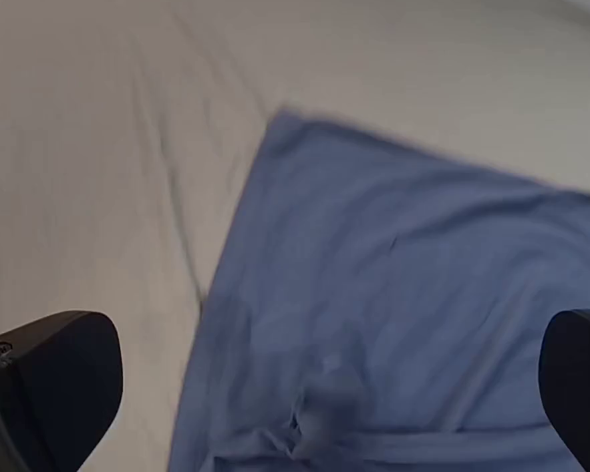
The 3D distance between pixel x=166, y=418 and pixel x=111, y=304 comes to 8.6 cm.
Relative to the camera, pixel x=166, y=418 sits at a depth of 22.3 cm.
From the viewpoint of this photo, pixel x=447, y=133 is 39.3 cm away.
In this image, the depth of pixel x=111, y=304 is roughly 25.4 cm.
In terms of distance to the camera, between pixel x=528, y=398 and pixel x=551, y=87 the larger belongs to pixel x=551, y=87.
From where the picture was taken, pixel x=302, y=448 is about 22.5 cm away.
Along the camera's viewing axis, pixel x=238, y=230 is 29.9 cm out.
